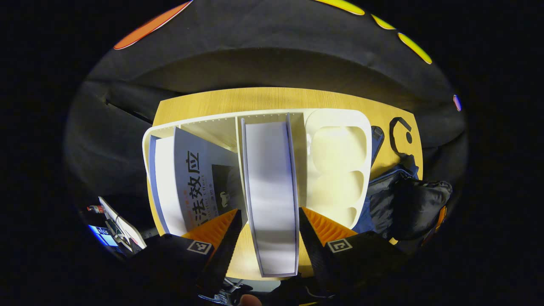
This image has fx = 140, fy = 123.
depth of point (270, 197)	11.2 cm
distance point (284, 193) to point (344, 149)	11.8 cm
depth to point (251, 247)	28.1 cm
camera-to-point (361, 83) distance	27.4 cm
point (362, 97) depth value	35.1 cm
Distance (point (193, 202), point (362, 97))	54.3 cm
